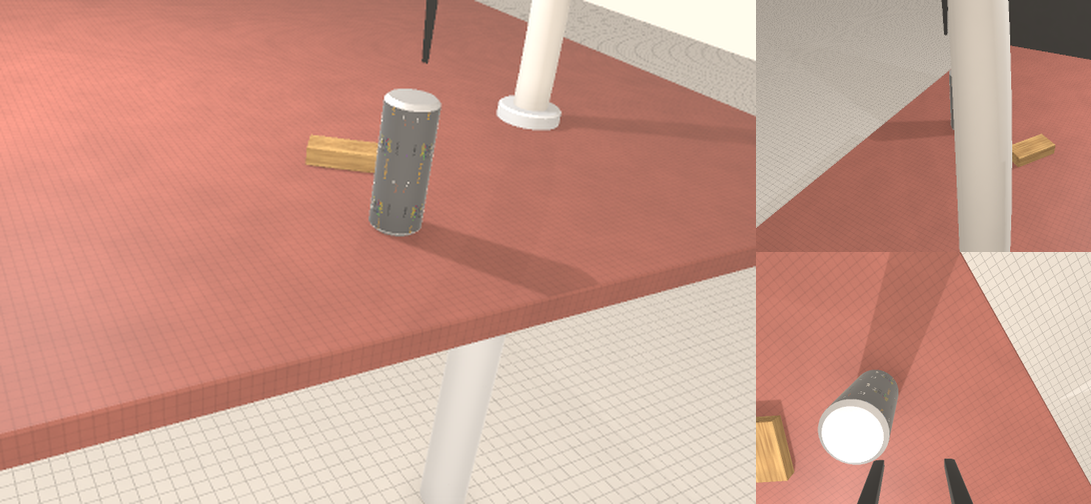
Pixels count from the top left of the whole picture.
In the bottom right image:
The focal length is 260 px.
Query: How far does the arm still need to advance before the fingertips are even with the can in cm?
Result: 5.0 cm.
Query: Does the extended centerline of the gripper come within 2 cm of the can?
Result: No.
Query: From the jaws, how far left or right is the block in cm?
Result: 17.6 cm to the left.
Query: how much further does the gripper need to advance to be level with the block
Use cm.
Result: 16.0 cm.
